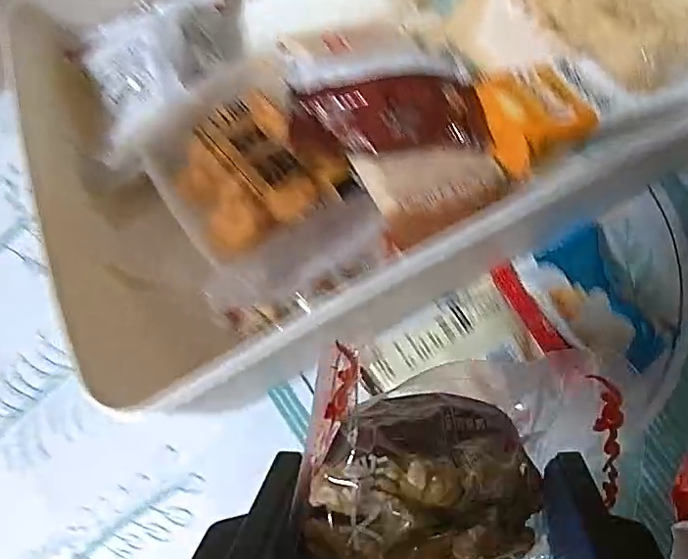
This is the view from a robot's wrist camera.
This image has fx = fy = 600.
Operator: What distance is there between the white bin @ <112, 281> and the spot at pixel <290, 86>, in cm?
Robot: It comes to 12.2 cm.
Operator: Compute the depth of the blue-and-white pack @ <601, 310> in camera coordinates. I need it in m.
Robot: Somewhere near 0.243 m.
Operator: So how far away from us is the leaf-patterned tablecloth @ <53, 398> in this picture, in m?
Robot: Maybe 0.299 m.
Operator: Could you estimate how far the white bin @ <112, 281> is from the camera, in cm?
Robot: I'd say 26.2 cm.
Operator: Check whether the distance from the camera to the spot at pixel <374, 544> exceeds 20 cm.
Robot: Nope
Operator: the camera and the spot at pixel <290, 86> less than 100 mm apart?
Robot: Nope
